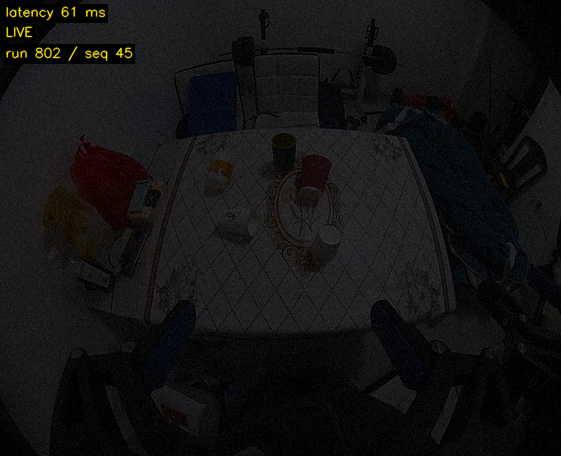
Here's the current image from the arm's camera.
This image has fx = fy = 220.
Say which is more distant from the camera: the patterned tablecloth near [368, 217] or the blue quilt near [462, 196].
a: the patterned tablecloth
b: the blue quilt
b: the blue quilt
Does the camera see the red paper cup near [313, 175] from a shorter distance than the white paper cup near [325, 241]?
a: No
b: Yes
a: No
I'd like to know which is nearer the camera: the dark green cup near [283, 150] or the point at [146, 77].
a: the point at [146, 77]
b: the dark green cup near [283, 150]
b: the dark green cup near [283, 150]
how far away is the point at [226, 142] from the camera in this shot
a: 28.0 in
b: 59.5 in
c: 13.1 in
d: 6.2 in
a: 28.0 in
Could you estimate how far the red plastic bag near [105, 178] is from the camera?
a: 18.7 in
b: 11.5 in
a: 18.7 in
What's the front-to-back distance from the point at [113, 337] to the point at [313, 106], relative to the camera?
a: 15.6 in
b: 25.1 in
b: 25.1 in
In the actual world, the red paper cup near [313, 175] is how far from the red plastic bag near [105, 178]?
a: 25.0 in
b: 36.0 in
a: 25.0 in
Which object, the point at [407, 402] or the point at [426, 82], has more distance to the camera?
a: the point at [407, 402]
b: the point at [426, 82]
b: the point at [426, 82]
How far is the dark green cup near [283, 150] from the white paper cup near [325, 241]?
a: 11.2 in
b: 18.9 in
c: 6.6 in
a: 11.2 in
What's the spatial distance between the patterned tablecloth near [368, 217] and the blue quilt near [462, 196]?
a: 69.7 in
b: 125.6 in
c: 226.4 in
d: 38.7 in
d: 38.7 in
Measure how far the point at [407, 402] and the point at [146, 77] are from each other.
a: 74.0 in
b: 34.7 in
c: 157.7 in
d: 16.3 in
a: 74.0 in
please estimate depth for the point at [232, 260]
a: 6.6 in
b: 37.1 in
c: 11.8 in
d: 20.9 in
d: 20.9 in
